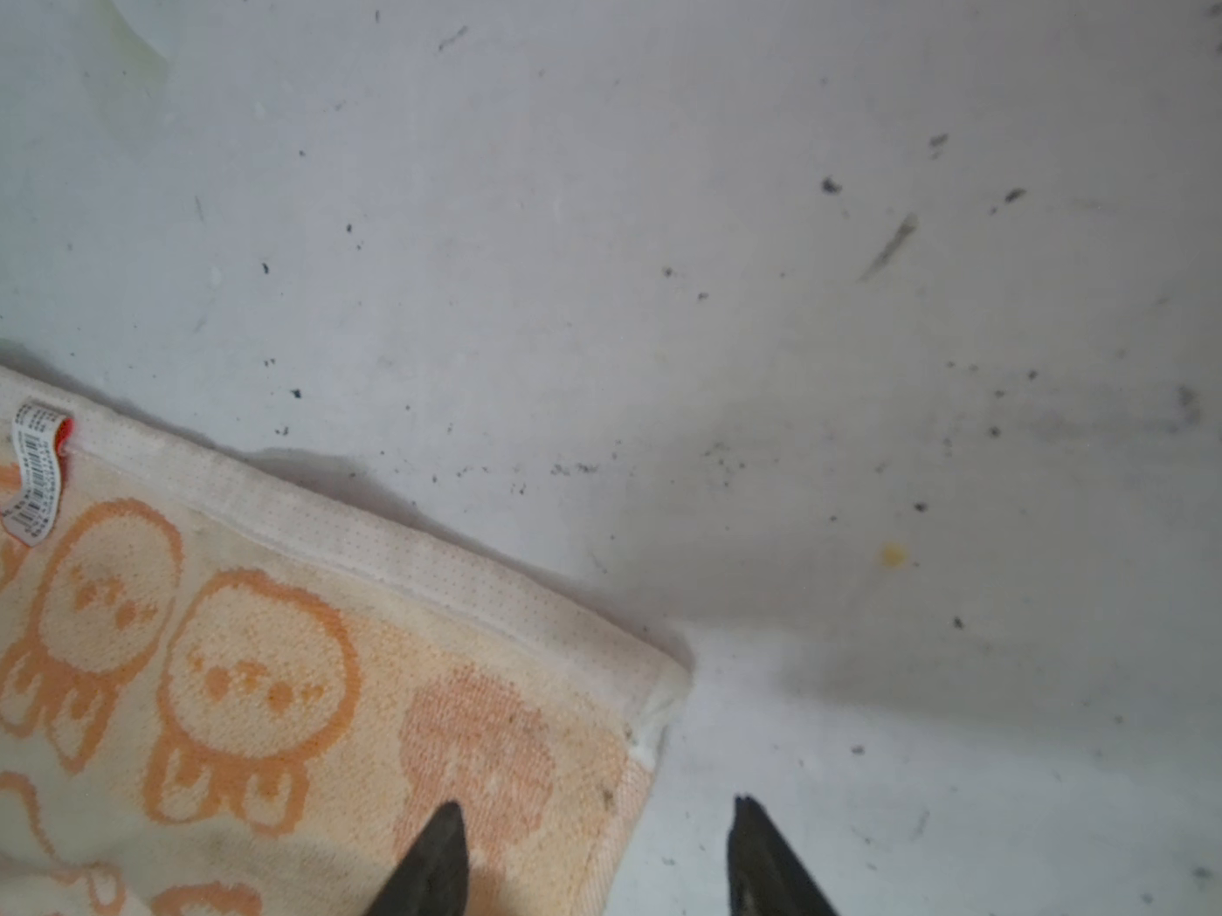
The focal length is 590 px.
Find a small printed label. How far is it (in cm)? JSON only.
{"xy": [39, 426], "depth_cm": 17.7}
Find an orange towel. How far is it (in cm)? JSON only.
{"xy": [208, 695], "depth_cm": 15.6}
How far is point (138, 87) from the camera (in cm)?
14.8
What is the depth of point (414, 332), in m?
0.132
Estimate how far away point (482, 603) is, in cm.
13.5
